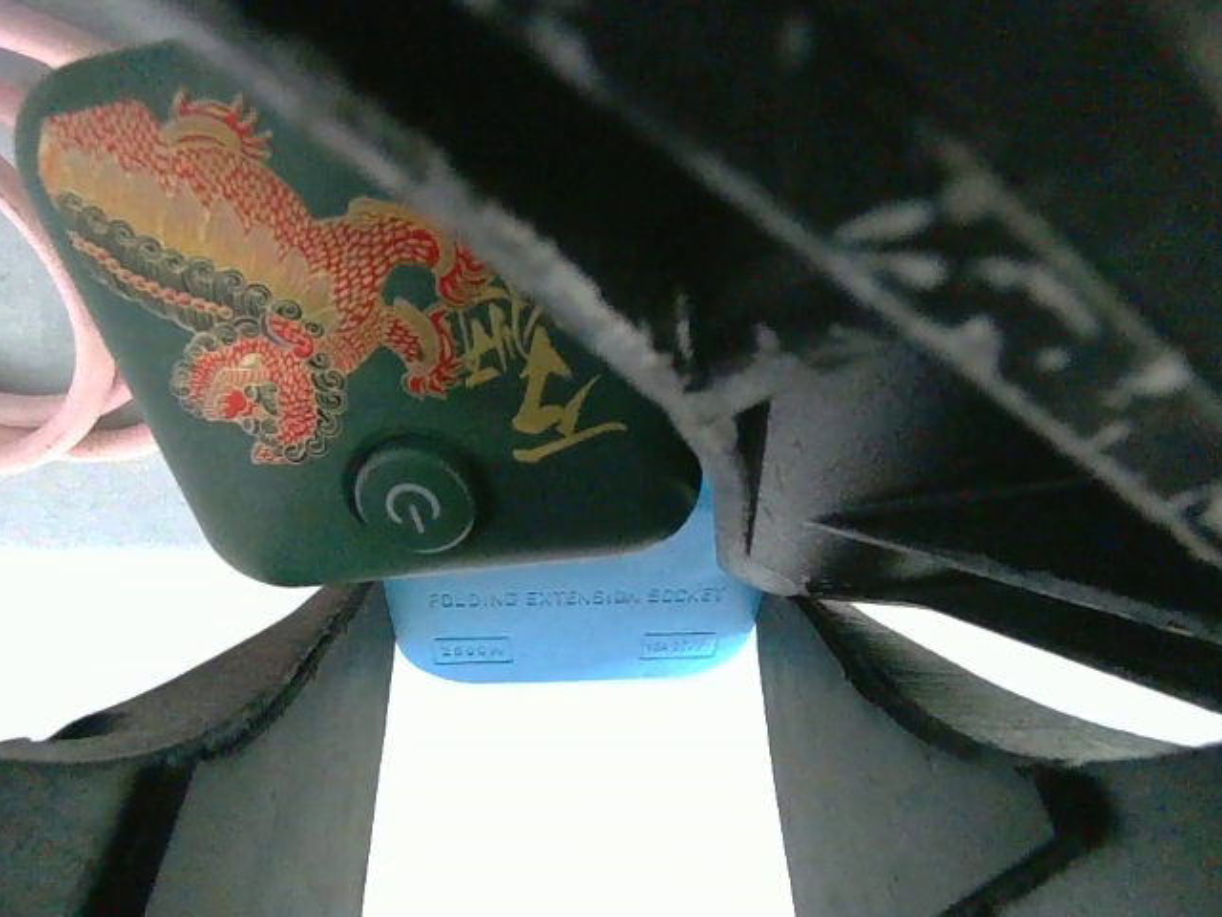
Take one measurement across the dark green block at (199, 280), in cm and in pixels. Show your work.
True size ~ 5.8 cm
Endpoints: (18, 128), (532, 559)
Apparent size = sqrt((532 - 18)**2 + (559 - 128)**2) = 671 px
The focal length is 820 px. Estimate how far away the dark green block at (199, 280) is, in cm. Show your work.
Depth = focal length * true size / apparent size = 820 * 5.8 / 671 = 7.1 cm
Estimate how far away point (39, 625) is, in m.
0.224
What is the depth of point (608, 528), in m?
0.086
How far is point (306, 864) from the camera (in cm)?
8.9
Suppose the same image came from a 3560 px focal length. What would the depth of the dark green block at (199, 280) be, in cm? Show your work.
Depth = focal length * true size / apparent size = 3560 * 5.8 / 671 = 30.8 cm
